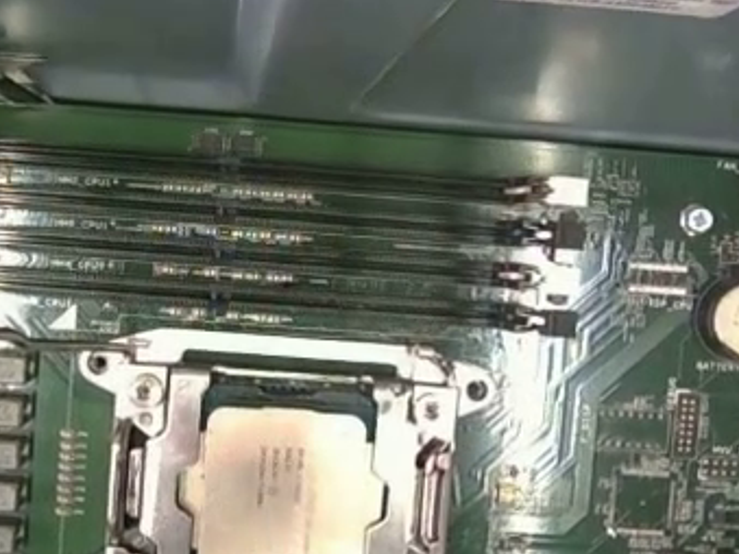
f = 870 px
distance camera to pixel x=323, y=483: 212 mm
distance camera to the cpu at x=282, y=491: 210 mm
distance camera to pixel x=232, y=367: 212 mm
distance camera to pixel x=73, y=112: 205 mm
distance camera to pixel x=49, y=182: 204 mm
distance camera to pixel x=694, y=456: 237 mm
